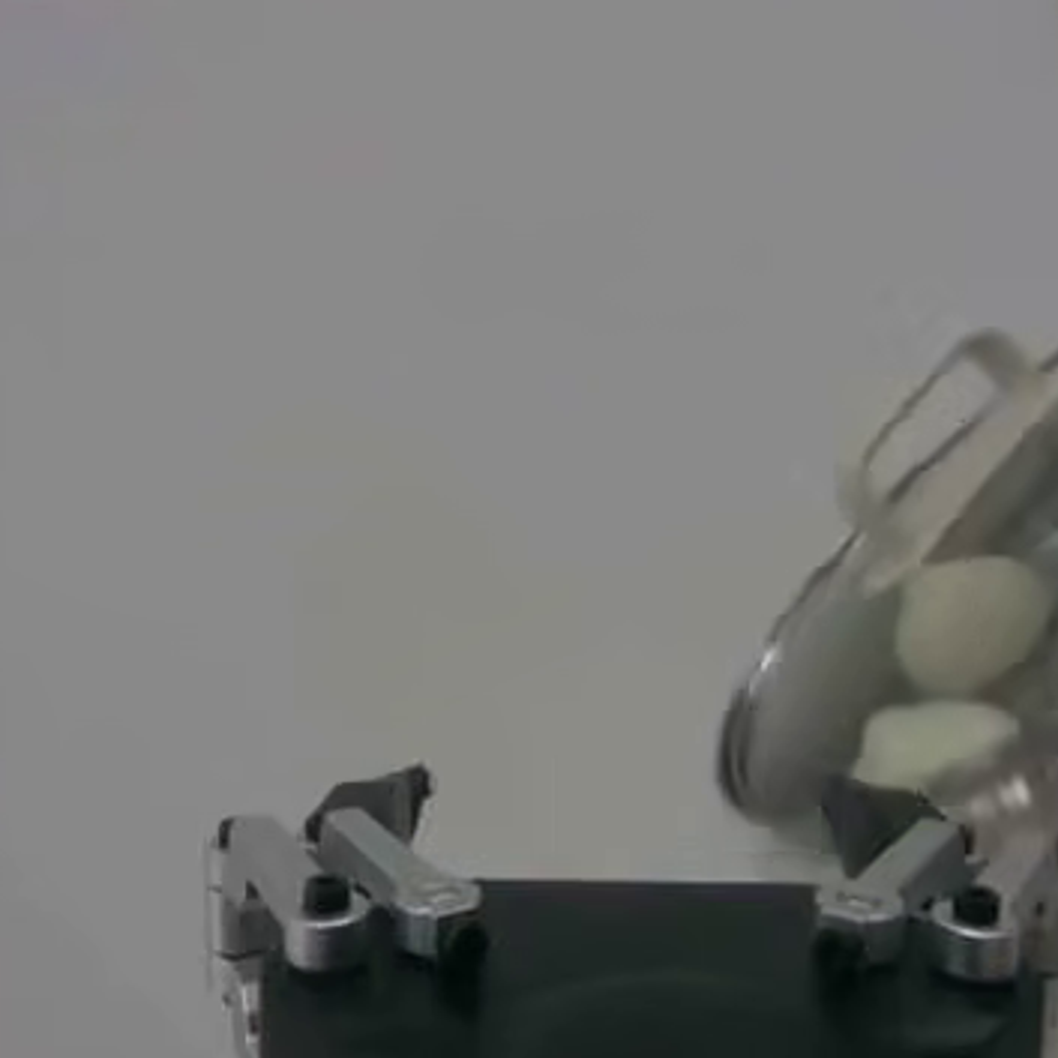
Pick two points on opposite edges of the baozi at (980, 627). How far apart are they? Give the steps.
True size ≈ 6.3 cm
Edges: (897, 627), (1044, 627)
Size in the image = 1044 − 897 = 147 px
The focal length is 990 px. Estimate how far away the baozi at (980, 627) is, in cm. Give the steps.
Depth = focal length × true size ÷ size in the image = 990 × 6.3 ÷ 147 = 42.4 cm
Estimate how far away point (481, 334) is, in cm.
66.2
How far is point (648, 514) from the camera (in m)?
0.67
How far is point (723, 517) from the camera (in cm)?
67.7
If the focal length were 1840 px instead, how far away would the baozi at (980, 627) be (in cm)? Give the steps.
Depth = focal length × true size ÷ size in the image = 1840 × 6.3 ÷ 147 = 78.9 cm
